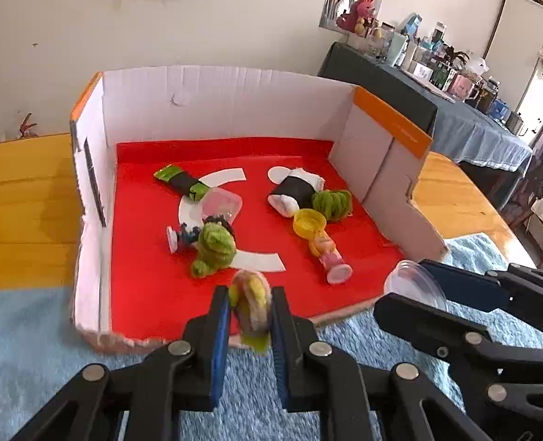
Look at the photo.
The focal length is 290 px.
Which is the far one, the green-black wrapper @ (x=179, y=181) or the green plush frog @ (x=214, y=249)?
green-black wrapper
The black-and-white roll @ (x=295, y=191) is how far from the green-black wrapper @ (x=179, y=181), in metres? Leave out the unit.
0.113
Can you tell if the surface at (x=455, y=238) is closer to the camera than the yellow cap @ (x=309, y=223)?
No.
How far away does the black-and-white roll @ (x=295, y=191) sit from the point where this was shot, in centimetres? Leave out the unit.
27.8
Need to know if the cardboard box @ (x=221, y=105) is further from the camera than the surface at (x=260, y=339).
Yes.
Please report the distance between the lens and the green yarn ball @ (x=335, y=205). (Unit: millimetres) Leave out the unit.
267
